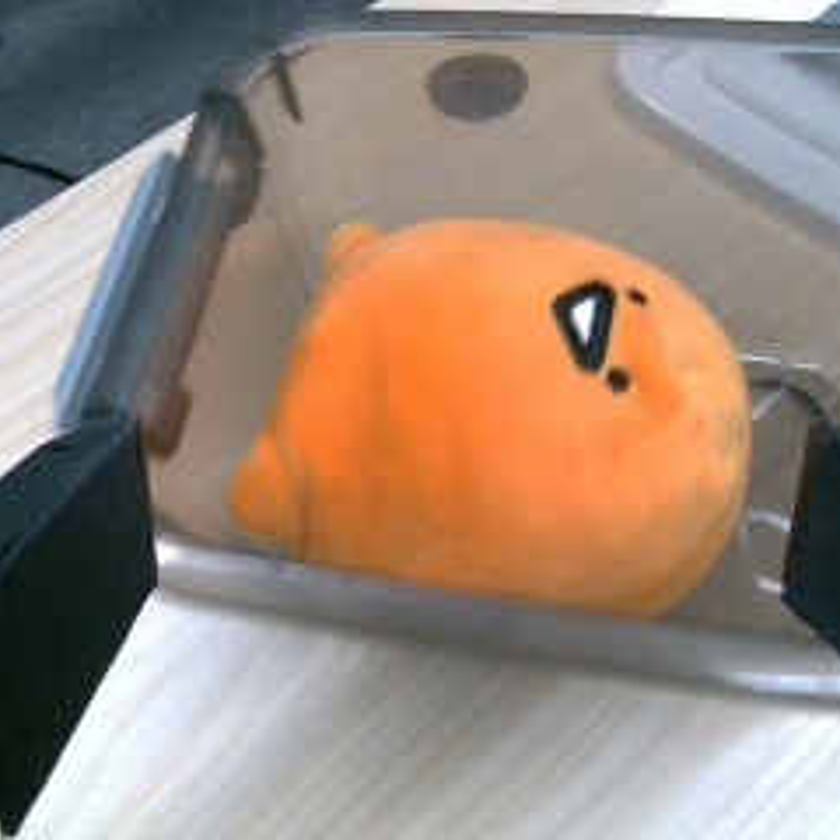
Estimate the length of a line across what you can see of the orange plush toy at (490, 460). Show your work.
Real span ~ 9.4 cm
Endpoints: (470, 591), (527, 224)
Apparent span = sqrt((527 - 470)**2 + (591 - 224)**2) = 371 px
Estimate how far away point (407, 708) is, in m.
0.25
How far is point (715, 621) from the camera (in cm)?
25.5
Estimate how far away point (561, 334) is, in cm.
17.8
